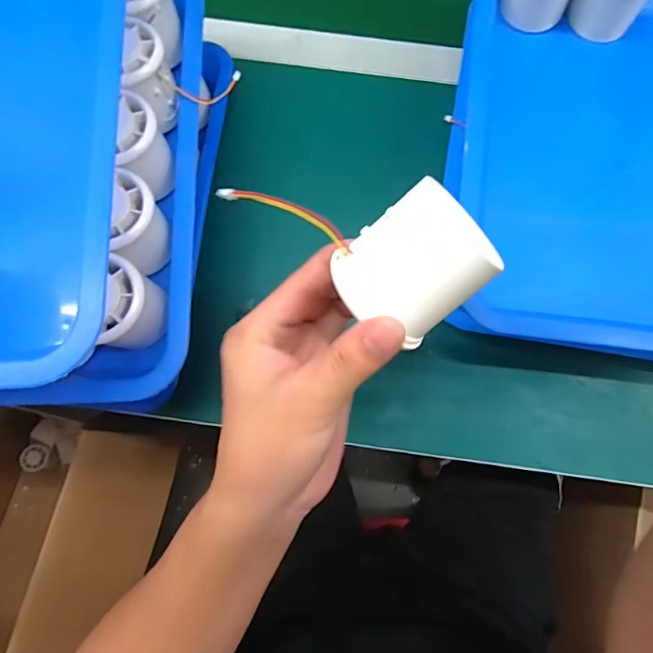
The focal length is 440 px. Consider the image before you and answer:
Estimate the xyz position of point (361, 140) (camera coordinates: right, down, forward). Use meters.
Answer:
(0.037, -0.187, 0.447)

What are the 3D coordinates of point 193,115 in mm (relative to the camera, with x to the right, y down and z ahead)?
(-95, -155, 341)

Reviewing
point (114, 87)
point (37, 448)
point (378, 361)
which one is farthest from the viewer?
point (37, 448)

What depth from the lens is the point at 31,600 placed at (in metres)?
0.671

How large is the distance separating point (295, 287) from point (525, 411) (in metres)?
0.254

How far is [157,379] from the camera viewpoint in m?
0.305

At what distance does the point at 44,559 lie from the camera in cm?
68.5

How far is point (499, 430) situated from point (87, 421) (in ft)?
1.999

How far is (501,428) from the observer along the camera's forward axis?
1.209 feet

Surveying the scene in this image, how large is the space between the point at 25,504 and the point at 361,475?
786 mm

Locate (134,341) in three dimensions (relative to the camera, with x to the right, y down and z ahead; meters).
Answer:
(-0.130, 0.011, 0.325)

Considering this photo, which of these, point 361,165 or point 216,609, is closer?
point 216,609

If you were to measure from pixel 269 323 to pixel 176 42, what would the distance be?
0.272 metres

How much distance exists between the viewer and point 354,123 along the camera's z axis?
0.442m

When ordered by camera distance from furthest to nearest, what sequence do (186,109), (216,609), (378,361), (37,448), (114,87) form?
(37,448) > (186,109) > (114,87) > (216,609) > (378,361)

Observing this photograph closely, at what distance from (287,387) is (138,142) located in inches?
8.24

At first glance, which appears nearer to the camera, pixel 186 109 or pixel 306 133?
pixel 186 109

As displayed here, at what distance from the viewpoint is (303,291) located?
22.5 cm

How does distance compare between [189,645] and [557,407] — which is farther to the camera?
[557,407]

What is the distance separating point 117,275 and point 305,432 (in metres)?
0.169

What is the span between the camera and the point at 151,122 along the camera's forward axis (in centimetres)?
31.1

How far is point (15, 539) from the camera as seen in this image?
111.6 centimetres

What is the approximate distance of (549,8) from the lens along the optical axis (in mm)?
326
